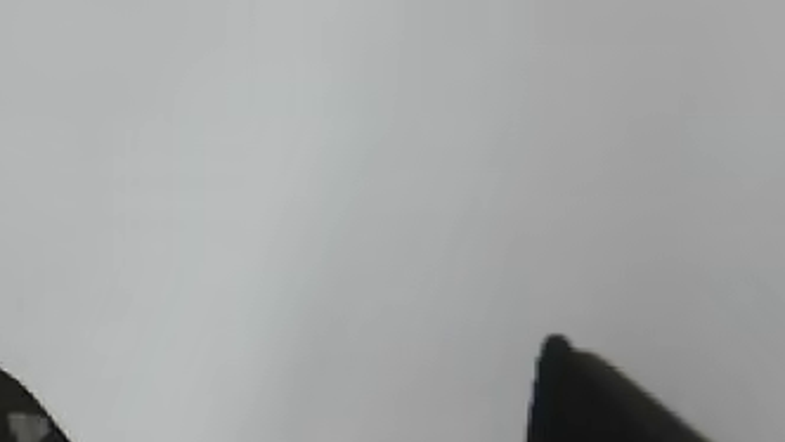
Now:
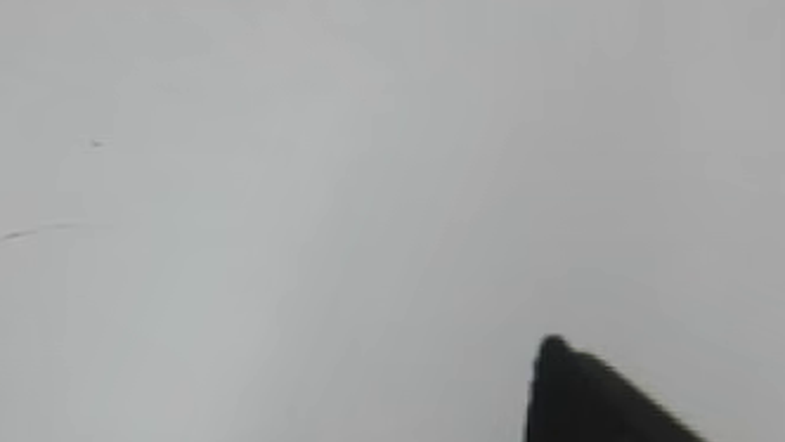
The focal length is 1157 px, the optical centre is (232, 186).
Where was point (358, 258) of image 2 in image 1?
[436, 108]
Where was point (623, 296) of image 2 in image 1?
[709, 137]
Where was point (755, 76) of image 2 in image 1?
out of view
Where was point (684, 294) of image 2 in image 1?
[774, 131]
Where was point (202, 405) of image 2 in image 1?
[285, 267]
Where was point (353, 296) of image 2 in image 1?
[431, 149]
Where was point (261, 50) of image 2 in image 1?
out of view
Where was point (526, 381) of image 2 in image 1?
[604, 231]
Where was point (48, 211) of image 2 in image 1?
[123, 71]
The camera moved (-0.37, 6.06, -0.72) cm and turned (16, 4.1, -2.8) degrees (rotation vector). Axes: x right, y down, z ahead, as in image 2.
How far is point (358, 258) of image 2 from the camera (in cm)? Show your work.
In image 1: (436, 108)
Lens distortion: small
Without the rotation = (436, 108) rotated by (-16, -4.1, 2.8) degrees = (350, 442)
Disparity in y = 442 - 258 = 184 px
Pixels from centre = 442 - 186 = 256 px
Depth = (focal length × move down - pixels from centre × move ahead) / disparity = (1157 × 6.06 - 256 × (-0.72)) / 184 = (7011.42 - (-184.32)) / 184 = 7195.74 / 184 = 39.1 cm
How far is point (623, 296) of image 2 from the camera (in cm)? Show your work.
In image 1: (709, 137)
Lens distortion: small
Without the rotation = (709, 137) rotated by (-16, -4.1, 2.8) degrees = (621, 484)
Disparity in y = 484 - 296 = 188 px
Pixels from centre = 484 - 186 = 298 px
Depth = (focal length × move down - pixels from centre × move ahead) / disparity = (1157 × 6.06 - 298 × (-0.72)) / 188 = (7011.42 - (-214.56)) / 188 = 7225.98 / 188 = 38.4 cm
